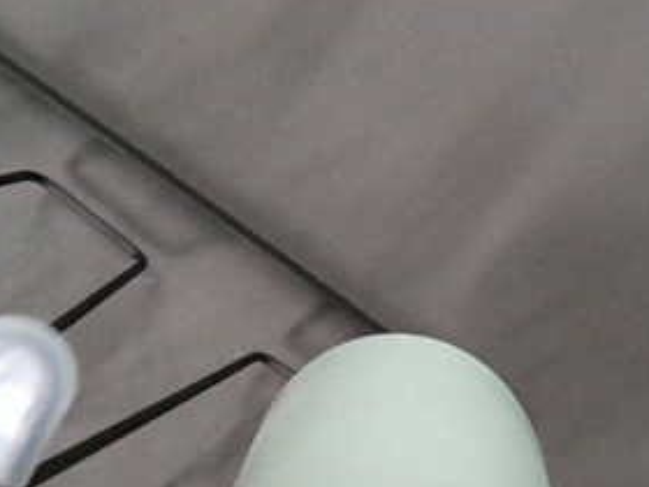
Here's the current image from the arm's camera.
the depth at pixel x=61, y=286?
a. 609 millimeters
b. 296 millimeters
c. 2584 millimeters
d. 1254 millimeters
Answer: b. 296 millimeters
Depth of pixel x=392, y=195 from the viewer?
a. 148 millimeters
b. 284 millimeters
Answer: b. 284 millimeters
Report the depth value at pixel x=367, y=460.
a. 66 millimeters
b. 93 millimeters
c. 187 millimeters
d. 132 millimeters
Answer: d. 132 millimeters
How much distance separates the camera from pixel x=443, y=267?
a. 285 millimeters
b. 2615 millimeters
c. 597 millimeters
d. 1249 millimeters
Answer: a. 285 millimeters
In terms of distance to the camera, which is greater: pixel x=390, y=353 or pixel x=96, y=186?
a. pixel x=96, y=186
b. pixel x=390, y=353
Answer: a. pixel x=96, y=186
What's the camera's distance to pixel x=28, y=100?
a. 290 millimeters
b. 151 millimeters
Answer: a. 290 millimeters
